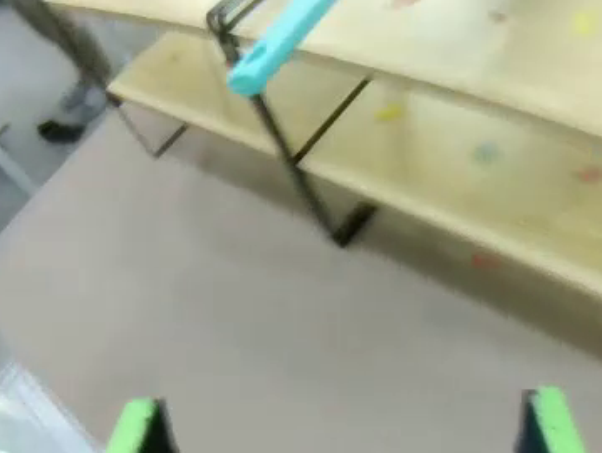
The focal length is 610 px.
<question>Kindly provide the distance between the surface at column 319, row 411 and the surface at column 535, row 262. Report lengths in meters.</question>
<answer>0.302 m.</answer>
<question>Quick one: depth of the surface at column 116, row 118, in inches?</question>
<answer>44.3 in.</answer>
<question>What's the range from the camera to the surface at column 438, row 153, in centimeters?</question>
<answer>59.9 cm.</answer>
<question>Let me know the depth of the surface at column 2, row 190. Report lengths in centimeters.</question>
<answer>269.2 cm.</answer>
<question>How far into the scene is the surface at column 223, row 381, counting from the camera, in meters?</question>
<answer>0.722 m.</answer>
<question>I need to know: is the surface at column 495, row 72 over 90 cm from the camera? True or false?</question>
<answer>False.</answer>
